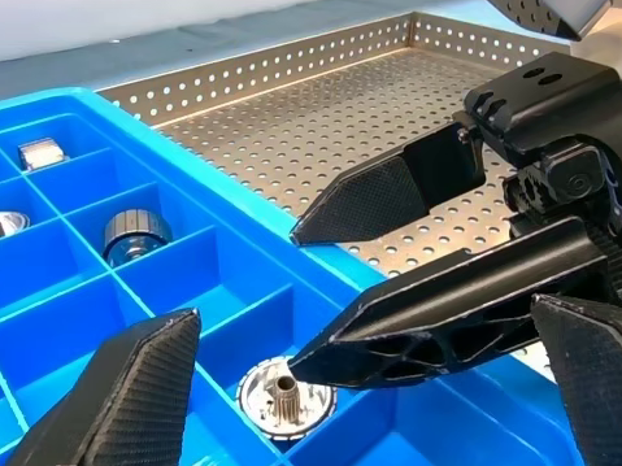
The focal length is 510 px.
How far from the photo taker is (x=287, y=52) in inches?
20.70

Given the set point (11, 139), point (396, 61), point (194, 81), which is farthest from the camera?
point (396, 61)

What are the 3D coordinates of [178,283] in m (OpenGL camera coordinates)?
(-0.060, -0.023, -0.236)

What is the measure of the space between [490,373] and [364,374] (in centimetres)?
3.8

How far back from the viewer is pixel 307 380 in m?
0.14

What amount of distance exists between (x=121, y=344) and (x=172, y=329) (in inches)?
0.44

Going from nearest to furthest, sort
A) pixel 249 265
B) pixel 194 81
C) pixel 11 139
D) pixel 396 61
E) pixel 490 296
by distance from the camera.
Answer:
pixel 490 296 → pixel 249 265 → pixel 11 139 → pixel 194 81 → pixel 396 61

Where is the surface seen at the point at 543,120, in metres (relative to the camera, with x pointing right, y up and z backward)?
(0.058, 0.028, -0.129)

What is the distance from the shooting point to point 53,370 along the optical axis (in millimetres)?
212

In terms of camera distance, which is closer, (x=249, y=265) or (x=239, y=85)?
(x=249, y=265)

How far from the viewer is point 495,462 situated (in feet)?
0.51

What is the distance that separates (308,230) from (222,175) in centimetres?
6.8

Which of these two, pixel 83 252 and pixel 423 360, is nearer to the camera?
pixel 423 360

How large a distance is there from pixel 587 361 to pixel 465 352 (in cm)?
3.8

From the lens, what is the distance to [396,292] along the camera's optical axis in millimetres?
119

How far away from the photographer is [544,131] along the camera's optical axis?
5.08 inches

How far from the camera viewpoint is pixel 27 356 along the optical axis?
202 millimetres

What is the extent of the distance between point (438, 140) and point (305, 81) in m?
0.39

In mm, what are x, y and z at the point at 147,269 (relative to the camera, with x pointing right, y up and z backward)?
(-69, -15, -222)

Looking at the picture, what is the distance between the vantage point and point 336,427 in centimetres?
15.9

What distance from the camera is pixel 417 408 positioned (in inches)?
6.92

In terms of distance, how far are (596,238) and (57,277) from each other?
232mm

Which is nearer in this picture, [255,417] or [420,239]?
[255,417]
